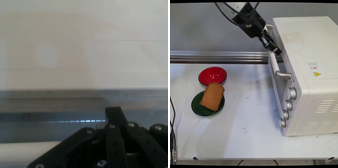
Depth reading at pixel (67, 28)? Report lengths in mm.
That's 209 mm.
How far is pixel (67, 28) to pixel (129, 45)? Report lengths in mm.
63 mm or so.
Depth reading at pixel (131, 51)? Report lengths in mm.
203 mm, roughly.
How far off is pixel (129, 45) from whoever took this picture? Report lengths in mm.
About 206 mm from the camera.
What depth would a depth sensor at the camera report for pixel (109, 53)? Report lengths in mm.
I'd estimate 199 mm.
